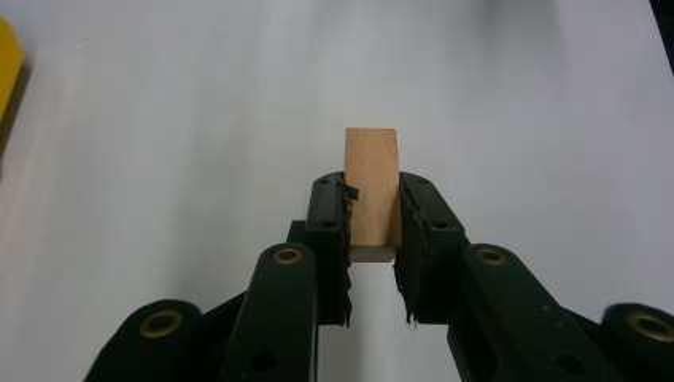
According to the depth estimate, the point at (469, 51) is 7.2 in from the camera.
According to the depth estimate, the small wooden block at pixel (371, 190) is 3.5 in from the camera.
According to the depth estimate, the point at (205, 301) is 5.9 in from the camera.
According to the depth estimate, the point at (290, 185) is 6.5 in from the camera.
